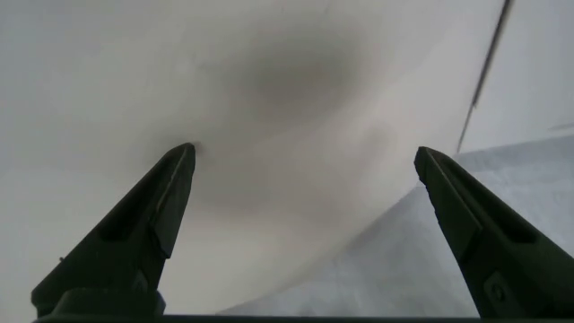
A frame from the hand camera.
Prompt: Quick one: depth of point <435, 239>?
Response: 622 mm

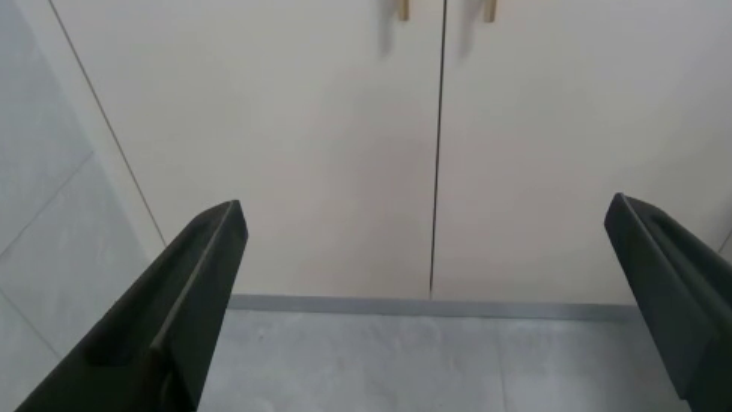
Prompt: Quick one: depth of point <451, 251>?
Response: 697 mm

